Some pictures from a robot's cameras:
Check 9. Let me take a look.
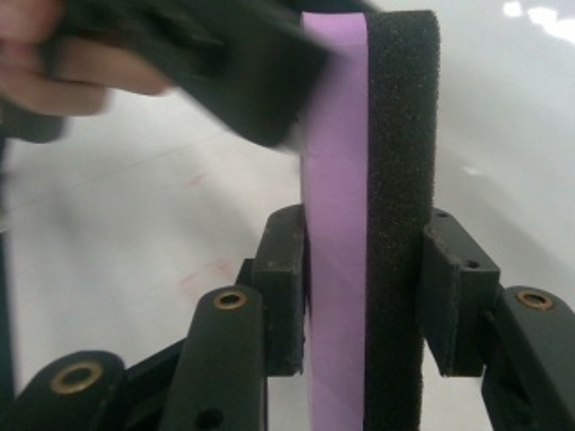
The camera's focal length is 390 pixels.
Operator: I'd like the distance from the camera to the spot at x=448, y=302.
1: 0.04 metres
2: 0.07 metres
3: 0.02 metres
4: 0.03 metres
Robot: 2
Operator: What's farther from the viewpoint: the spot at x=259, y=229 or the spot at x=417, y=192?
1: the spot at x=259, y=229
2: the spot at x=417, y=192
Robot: 1
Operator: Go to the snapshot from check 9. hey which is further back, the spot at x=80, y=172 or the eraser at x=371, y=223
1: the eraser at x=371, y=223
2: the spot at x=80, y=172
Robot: 2
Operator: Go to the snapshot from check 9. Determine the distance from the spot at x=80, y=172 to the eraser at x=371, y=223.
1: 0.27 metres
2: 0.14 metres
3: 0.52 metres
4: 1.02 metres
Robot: 1
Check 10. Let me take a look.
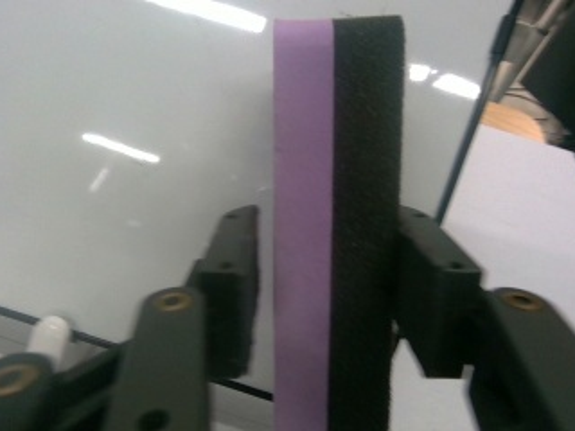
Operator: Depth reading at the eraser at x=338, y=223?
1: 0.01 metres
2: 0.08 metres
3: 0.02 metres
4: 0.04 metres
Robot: 2
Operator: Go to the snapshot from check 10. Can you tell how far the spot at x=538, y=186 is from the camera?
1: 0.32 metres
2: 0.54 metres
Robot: 1
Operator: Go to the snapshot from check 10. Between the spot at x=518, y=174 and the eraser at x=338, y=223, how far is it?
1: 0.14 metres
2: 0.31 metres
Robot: 2
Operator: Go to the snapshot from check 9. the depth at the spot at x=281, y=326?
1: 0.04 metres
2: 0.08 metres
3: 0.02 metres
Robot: 2
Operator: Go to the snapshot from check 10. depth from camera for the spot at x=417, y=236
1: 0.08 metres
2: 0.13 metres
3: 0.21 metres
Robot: 1
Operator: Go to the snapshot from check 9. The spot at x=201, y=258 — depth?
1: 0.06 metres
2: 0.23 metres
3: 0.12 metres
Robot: 2
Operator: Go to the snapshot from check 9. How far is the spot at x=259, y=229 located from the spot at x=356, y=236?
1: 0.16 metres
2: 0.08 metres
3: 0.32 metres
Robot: 1
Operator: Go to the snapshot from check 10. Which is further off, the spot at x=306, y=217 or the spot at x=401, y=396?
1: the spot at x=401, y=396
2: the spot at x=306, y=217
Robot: 1
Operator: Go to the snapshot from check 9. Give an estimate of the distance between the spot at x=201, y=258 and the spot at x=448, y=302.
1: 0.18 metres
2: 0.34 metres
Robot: 1
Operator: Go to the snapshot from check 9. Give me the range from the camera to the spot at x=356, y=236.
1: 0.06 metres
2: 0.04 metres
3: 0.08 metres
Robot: 3
